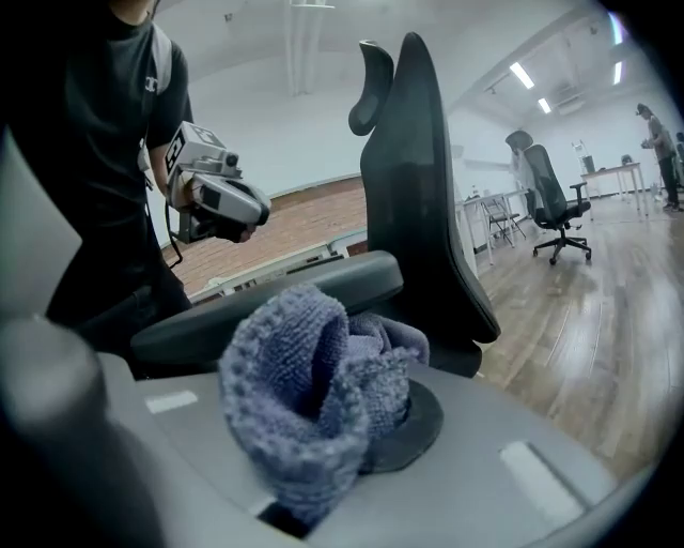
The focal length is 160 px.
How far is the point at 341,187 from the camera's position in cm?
172.6

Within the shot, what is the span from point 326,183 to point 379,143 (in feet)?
4.78

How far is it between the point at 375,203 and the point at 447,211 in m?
0.33

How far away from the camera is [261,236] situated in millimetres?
1569

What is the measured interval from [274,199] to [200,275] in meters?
1.18

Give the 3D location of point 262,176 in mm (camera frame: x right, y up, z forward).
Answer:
(-845, 995, 1411)

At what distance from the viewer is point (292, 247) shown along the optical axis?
164.7 cm

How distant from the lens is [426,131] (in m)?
0.20

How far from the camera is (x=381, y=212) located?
458 millimetres

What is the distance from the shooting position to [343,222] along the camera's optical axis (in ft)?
5.75

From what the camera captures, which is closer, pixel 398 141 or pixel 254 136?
pixel 398 141

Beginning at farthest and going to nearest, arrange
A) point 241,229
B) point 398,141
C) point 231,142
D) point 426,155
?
point 231,142 > point 398,141 > point 426,155 > point 241,229

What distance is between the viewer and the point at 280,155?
4.695 feet

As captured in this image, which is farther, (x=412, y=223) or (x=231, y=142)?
(x=231, y=142)

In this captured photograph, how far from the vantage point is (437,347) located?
230 mm

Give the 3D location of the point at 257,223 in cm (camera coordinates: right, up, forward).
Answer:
(-9.3, 5.3, 15.6)

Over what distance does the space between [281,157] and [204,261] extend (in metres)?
1.40
